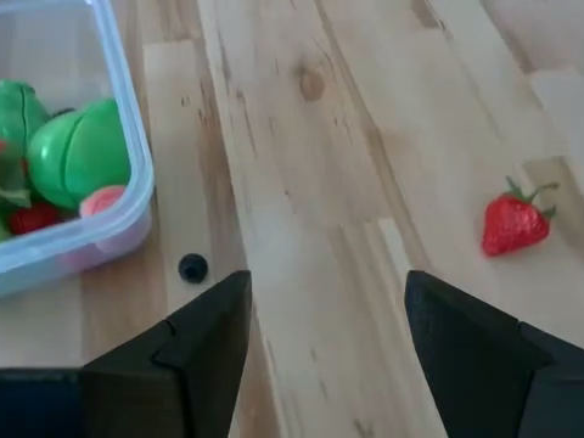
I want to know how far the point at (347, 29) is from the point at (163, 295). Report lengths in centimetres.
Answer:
~22.8 cm
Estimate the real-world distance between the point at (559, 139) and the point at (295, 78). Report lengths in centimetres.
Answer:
~18.2 cm
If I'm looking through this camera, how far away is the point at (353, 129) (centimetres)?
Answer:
~25.6 cm
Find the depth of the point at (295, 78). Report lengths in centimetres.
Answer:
~27.3 cm
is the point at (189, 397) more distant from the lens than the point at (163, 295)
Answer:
no
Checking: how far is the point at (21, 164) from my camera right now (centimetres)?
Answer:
~18.5 cm
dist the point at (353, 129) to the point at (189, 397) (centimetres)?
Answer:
~22.0 cm
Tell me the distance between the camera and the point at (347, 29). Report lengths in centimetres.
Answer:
~29.3 cm
